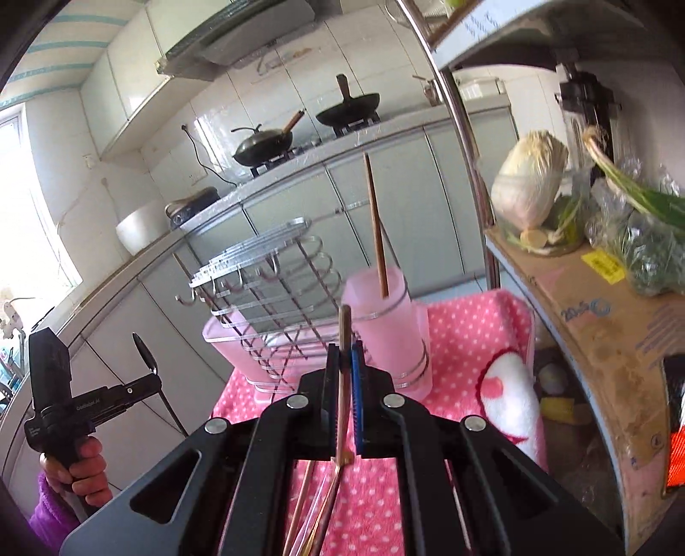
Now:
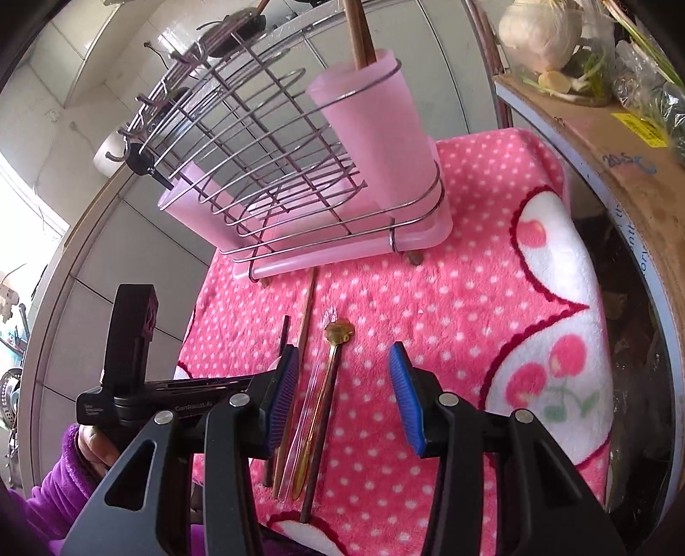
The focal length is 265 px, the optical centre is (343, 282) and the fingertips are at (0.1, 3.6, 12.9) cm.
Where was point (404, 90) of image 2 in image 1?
[408, 307]
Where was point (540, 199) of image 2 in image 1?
[503, 359]
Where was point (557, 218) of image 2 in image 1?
[514, 375]
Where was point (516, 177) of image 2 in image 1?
[487, 341]
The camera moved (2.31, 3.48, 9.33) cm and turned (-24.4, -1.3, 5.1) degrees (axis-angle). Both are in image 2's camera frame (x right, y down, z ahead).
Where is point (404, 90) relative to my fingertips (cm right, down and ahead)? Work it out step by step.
In image 1: (408, 307)
Lens distortion: too large to triangulate
Depth ~ 12.3 cm
Right of the camera ~ 3.6 cm
Down from the camera ~ -11.4 cm
From the fingertips = (right, down, depth) - fingertips = (3.6, -11.4, 12.3) - (0.1, 3.6, 12.9) = (3.5, -15.0, -0.6) cm
If I closed now, would that point be between the fingertips? no
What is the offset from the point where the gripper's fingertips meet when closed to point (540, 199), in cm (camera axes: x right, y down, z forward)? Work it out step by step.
In image 1: (503, 359)
Lens distortion: too large to triangulate
Depth ~ 18.1 cm
Right of the camera ~ 17.9 cm
Down from the camera ~ -7.5 cm
From the fingertips = (right, down, depth) - fingertips = (17.9, -7.5, 18.1) - (0.1, 3.6, 12.9) = (17.8, -11.1, 5.2) cm
If I closed now, would that point be between the fingertips? no
